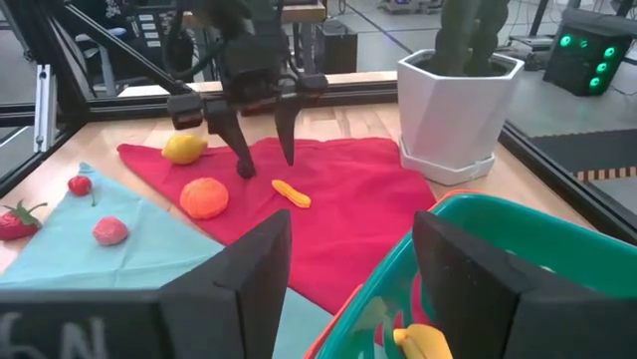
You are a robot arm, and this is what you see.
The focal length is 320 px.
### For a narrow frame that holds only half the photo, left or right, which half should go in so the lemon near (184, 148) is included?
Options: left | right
left

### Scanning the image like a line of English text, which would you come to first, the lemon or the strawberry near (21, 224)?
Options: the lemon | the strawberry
the strawberry

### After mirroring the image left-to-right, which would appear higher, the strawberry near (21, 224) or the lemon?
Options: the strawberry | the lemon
the lemon

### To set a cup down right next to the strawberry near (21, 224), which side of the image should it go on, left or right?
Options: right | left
left

